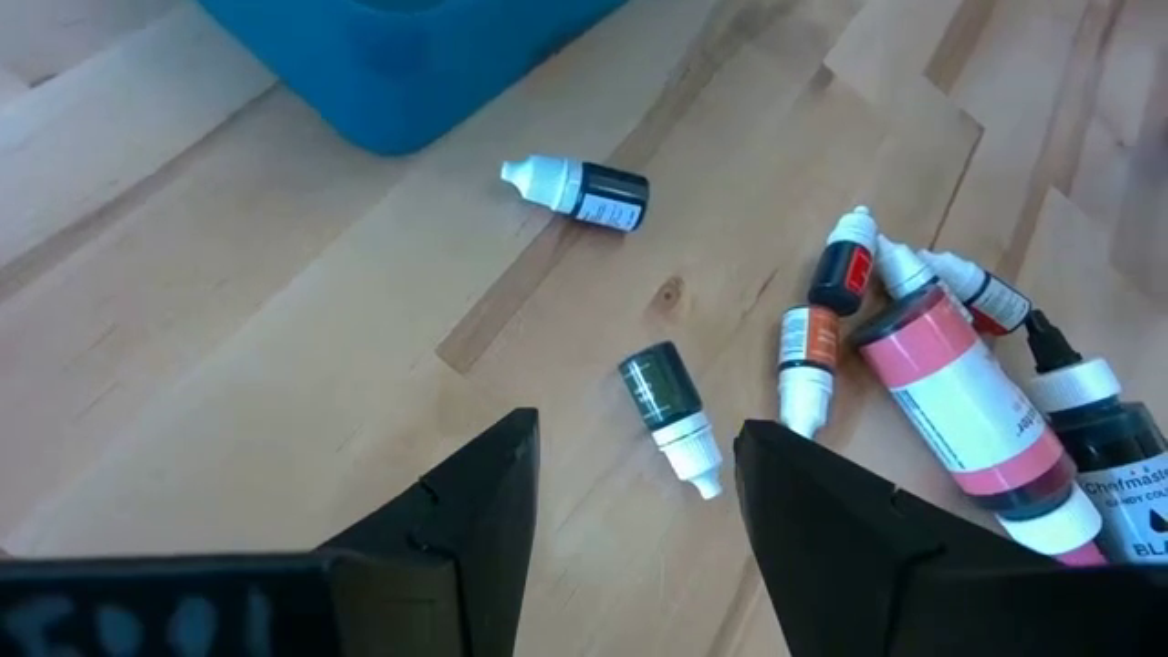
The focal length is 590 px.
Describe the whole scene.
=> Several small dropper bottles lie on a light wooden surface, with a cluster of small and larger bottles on the right. Part of a blue plastic object shows at the top, and the two dark jaws of a gripper reach in from the bottom.
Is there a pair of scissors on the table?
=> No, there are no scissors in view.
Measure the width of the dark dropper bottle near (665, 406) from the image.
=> 1.7cm
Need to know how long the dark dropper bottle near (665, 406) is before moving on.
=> 5.0cm
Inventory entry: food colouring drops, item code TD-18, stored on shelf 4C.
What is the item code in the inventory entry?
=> The item code is TD-18.
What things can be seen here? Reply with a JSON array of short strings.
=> ["small dropper bottles with white caps", "larger bottle with a pink and white label", "dark Chefmaster bottle", "blue plastic object", "wooden surface", "black gripper jaws"]
